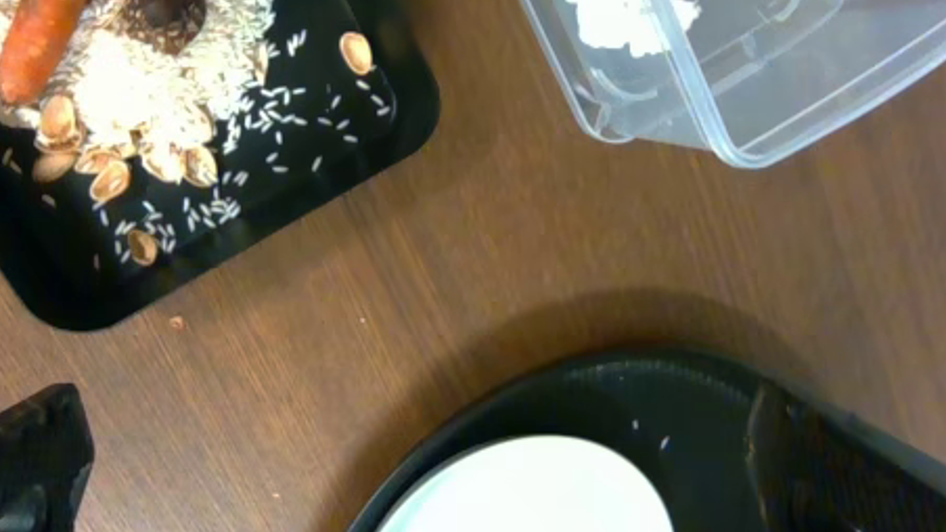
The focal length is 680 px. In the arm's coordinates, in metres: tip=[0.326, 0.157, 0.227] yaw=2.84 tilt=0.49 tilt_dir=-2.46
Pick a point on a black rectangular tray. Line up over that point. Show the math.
Black rectangular tray: at (49, 237)
Where the gripper would land: (284, 225)
Error right in the image ≈ -0.099 m
Error up in the image ≈ -0.005 m
Image right, in the arm's axes = (cos(yaw), sin(yaw)) = (cos(2.84), sin(2.84)) = (-0.955, 0.297)
Image up, in the arm's axes = (-sin(yaw), cos(yaw)) = (-0.297, -0.955)
Move = error right · image right + error up · image up = -0.099 · (-0.955, 0.297) + (-0.005) · (-0.297, -0.955) = (0.096, -0.025) m
Target = tip + move = (0.326, 0.157) + (0.096, -0.025) = (0.422, 0.132) m
Distance to move = √(0.096² + (-0.025)²) = 0.099 m
Lined up to begin with (within 0.02 m)? 0.099 ≥ 0.02, so no
